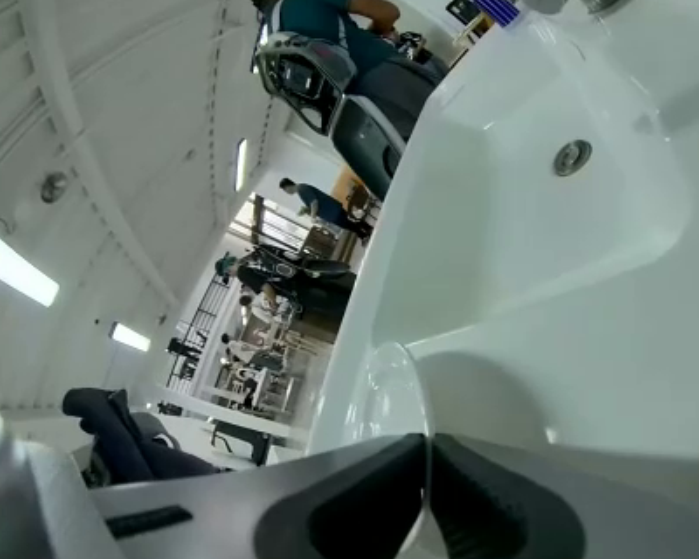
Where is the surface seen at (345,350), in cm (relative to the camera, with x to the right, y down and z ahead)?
(-0.8, 9.6, 35.7)

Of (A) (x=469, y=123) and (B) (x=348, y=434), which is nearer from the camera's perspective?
(B) (x=348, y=434)

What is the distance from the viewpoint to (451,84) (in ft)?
2.043

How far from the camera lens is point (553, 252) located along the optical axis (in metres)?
0.255

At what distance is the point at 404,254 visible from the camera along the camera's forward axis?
0.399m

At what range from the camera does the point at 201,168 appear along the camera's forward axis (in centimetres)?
397.2

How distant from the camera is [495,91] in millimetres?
475

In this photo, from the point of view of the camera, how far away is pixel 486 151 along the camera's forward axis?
1.595 feet

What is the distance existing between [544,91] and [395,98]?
0.808 m

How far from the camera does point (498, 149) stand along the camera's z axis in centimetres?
44.9

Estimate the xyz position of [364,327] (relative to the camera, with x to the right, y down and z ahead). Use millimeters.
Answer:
(19, 65, 359)

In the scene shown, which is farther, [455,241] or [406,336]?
[455,241]

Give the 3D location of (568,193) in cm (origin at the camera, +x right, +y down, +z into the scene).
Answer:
(27.3, -12.2, 25.8)

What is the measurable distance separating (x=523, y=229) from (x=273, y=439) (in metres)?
5.716

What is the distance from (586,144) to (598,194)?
9.8 centimetres

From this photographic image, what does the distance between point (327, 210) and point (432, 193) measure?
4.561 metres

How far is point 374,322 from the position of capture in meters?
0.353

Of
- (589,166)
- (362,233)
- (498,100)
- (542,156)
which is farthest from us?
(362,233)

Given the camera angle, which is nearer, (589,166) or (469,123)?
(589,166)

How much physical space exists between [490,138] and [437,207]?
9.48 inches

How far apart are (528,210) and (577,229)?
0.100 meters

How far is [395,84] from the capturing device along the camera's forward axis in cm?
102.1

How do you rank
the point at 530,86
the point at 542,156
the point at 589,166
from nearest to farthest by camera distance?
the point at 589,166 → the point at 542,156 → the point at 530,86
